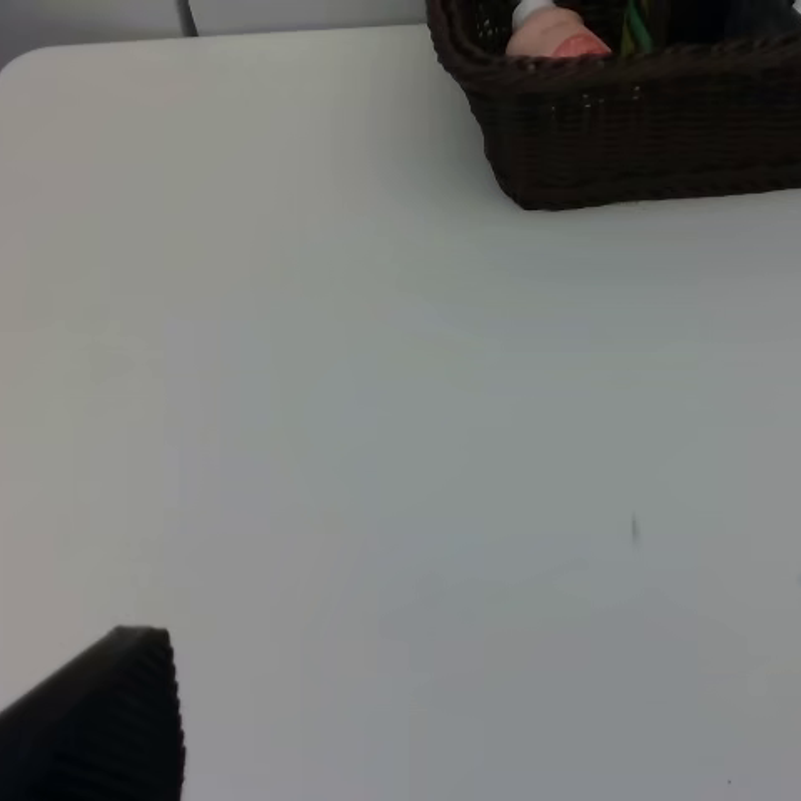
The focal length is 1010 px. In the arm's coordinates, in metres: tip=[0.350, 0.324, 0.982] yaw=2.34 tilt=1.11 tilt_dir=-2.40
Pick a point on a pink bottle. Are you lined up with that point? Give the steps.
Pink bottle: pixel (548, 32)
Going straight down, the gripper lands: below the picture
Error right in the picture ≈ 0.033 m
Error up in the picture ≈ 0.397 m
Picture right, in the arm's axes = (cos(yaw), sin(yaw)) = (cos(2.34), sin(2.34)) = (-0.696, 0.718)
Picture up, in the arm's axes = (-sin(yaw), cos(yaw)) = (-0.718, -0.696)
Move = error right × picture right + error up × picture up = 0.033 × (-0.696, 0.718) + 0.397 × (-0.718, -0.696) = (-0.308, -0.253) m
New position = tip + move = (0.350, 0.324) + (-0.308, -0.253) = (0.042, 0.071) m
Length of the move = √((-0.308)² + (-0.253)²) = 0.399 m
Lined up (within 0.02 m)? 0.399 ≥ 0.02, so no
